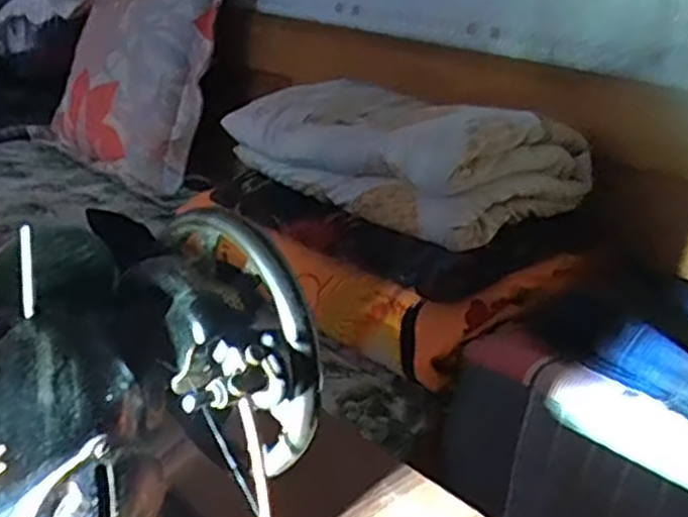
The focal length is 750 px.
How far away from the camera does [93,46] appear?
5.390ft

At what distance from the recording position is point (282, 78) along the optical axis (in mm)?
1418

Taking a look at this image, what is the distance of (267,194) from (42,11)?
936 mm

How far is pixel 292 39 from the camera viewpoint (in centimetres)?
135.5

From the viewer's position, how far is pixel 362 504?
1.619 ft

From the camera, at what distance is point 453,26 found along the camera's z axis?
1158 mm

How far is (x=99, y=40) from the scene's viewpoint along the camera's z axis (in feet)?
5.324

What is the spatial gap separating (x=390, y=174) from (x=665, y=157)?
1.363 feet

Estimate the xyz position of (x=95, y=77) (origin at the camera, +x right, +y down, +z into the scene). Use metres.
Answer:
(-0.528, -0.385, 1.598)

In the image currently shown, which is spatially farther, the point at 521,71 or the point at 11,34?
the point at 11,34

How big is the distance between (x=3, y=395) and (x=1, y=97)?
1615 millimetres

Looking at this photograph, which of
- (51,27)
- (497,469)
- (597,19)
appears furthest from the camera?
(51,27)

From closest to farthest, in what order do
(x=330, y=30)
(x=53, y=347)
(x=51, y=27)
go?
(x=53, y=347) → (x=330, y=30) → (x=51, y=27)

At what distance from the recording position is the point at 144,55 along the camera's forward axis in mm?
1473

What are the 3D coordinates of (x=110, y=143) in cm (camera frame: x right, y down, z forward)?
(-47.2, -23.2, 152.2)

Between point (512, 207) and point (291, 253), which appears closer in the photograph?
point (512, 207)

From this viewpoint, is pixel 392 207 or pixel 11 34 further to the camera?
pixel 11 34

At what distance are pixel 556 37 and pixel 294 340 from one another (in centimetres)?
87.0

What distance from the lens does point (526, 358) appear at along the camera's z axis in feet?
2.750

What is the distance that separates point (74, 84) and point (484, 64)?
3.270ft

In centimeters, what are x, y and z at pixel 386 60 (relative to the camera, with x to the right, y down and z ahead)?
(7.2, -33.0, 123.7)

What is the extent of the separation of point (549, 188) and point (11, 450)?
2.608ft

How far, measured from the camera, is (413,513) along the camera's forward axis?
0.490 metres
